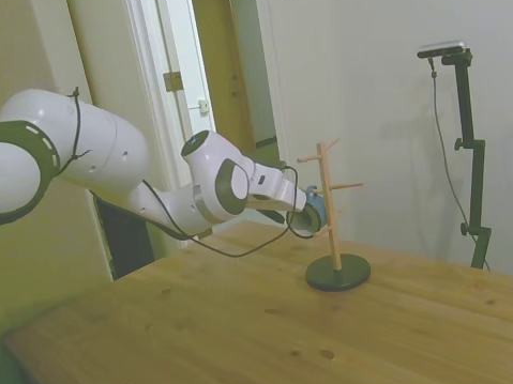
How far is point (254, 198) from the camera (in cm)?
86.1
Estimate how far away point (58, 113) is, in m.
0.50
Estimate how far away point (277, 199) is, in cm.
85.2
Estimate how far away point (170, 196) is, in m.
0.79
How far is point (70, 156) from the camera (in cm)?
51.2
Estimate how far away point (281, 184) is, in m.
0.86
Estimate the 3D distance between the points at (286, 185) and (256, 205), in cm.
13.0
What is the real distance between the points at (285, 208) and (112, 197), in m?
0.37
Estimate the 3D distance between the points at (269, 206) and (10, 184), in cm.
57.3
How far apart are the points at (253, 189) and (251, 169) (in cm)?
4.2
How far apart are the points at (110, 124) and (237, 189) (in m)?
0.26
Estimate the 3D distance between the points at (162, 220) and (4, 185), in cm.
37.5
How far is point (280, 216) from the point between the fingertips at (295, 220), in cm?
4.2
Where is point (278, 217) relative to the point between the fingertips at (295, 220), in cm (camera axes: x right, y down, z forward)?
-4.0, -0.6, 1.3
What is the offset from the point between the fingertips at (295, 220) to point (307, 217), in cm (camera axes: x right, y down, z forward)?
3.1, -1.2, -4.2
